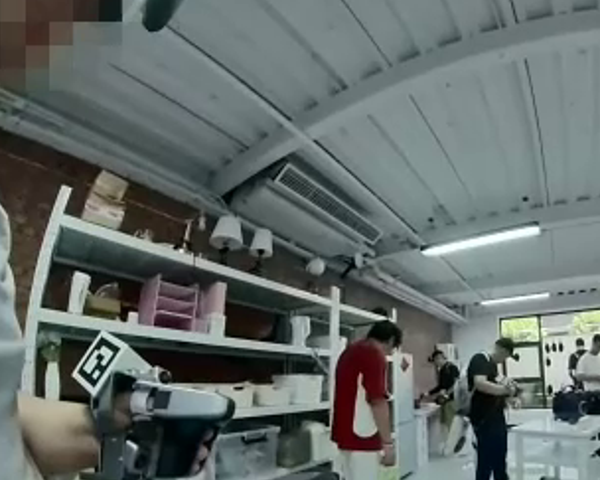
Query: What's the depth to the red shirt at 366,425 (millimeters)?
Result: Maybe 1391 millimeters.
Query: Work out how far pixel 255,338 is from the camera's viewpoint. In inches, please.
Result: Somewhere near 104.2 inches.
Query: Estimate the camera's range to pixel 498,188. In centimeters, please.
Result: Looks like 240.9 centimeters.
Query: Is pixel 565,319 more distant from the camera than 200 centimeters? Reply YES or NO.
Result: YES.
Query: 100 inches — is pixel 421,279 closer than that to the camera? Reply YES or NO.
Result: NO.
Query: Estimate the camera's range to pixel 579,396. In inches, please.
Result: I'd say 52.8 inches.
